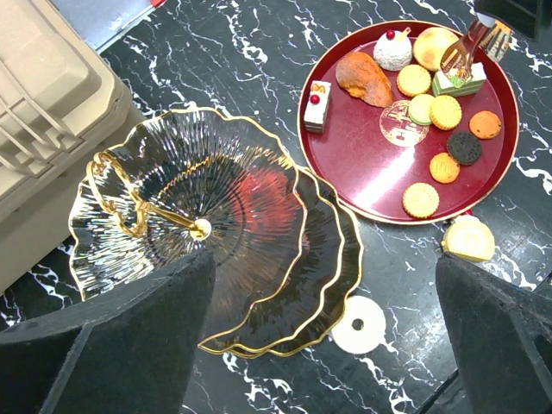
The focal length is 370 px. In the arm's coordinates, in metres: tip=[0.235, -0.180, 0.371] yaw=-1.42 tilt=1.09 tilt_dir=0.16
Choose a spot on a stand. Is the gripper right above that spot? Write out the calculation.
Stand: pixel (229, 190)
Where the gripper would land: (333, 276)
Error right in the image ≈ -0.073 m
Error up in the image ≈ 0.058 m
Image right, in the arm's axes = (cos(yaw), sin(yaw)) = (cos(-1.42), sin(-1.42)) = (0.150, -0.989)
Image up, in the arm's axes = (-sin(yaw), cos(yaw)) = (0.989, 0.150)
Move = error right × image right + error up × image up = -0.073 × (0.150, -0.989) + 0.058 × (0.989, 0.150) = (0.046, 0.081) m
New position = tip + move = (0.235, -0.180) + (0.046, 0.081) = (0.281, -0.099) m
Distance to move = √(0.046² + 0.081²) = 0.093 m
Lined up (within 0.02 m)? 0.093 ≥ 0.02, so no
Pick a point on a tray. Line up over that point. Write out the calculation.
Tray: pixel (359, 164)
Where the gripper would land: (333, 276)
Error right in the image ≈ 0.034 m
Error up in the image ≈ 0.160 m
Image right, in the arm's axes = (cos(yaw), sin(yaw)) = (cos(-1.42), sin(-1.42)) = (0.150, -0.989)
Image up, in the arm's axes = (-sin(yaw), cos(yaw)) = (0.989, 0.150)
Move = error right × image right + error up × image up = 0.034 × (0.150, -0.989) + 0.160 × (0.989, 0.150) = (0.163, -0.010) m
New position = tip + move = (0.235, -0.180) + (0.163, -0.010) = (0.398, -0.190) m
Distance to move = √(0.163² + (-0.010)²) = 0.163 m
Lined up already (within 0.02 m)? 0.163 ≥ 0.02, so no
